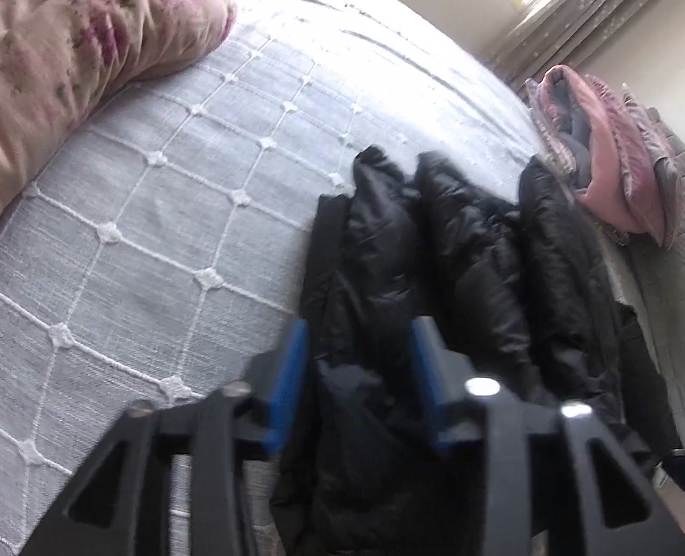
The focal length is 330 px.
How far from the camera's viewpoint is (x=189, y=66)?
247 mm

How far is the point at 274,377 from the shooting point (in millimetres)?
85

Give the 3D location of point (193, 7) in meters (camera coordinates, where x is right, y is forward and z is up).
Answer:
(-0.128, 0.179, 0.216)

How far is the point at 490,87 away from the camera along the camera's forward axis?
95.3 cm

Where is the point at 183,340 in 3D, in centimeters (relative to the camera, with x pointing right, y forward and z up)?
(-8.8, 16.5, -3.6)

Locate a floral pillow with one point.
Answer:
[51, 69]

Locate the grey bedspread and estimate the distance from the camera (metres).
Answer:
(169, 240), 0.183 metres

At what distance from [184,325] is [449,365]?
0.470 feet

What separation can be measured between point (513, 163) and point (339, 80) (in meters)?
0.47

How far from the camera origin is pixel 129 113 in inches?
7.68

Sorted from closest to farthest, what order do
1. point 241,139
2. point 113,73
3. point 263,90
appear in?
point 113,73
point 241,139
point 263,90

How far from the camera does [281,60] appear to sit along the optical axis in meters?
0.33

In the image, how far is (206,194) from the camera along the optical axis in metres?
0.21

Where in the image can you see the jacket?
[425, 283]

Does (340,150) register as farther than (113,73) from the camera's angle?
Yes

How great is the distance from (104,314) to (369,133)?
323 mm

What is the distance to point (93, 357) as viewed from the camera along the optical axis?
0.431 ft

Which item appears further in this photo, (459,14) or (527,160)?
(459,14)

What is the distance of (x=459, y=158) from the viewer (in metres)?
0.46

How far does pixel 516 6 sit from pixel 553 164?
161.8 centimetres
